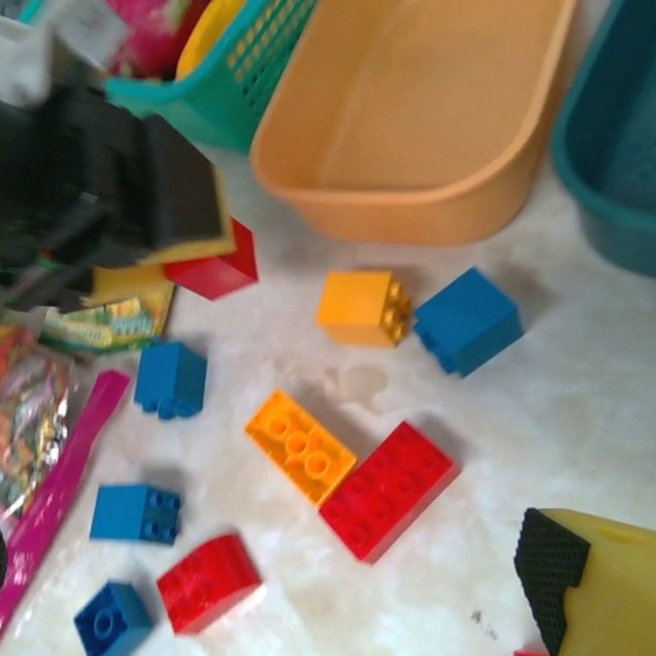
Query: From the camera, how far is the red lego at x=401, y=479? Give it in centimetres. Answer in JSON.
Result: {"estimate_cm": 25.0}
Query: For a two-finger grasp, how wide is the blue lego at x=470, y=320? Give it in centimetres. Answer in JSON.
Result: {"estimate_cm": 4.3}
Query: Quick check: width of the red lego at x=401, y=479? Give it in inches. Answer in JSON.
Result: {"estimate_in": 1.3}
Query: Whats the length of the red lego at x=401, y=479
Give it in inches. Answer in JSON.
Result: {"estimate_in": 2.4}
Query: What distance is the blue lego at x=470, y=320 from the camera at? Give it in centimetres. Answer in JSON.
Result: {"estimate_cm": 25.4}
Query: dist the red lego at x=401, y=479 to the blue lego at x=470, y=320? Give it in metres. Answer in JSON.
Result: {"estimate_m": 0.082}
